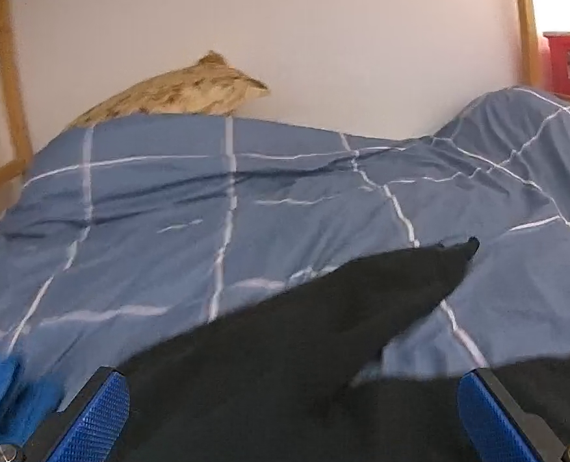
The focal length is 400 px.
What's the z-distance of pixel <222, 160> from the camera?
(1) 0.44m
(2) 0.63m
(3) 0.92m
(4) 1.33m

3

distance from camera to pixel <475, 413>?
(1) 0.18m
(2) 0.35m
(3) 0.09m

3

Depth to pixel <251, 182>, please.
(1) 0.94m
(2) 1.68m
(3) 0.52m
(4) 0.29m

1

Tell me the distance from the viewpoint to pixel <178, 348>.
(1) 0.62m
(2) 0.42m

2

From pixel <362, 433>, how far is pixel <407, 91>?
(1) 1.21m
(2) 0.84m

1

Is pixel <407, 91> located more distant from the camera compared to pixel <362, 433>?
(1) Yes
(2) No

1

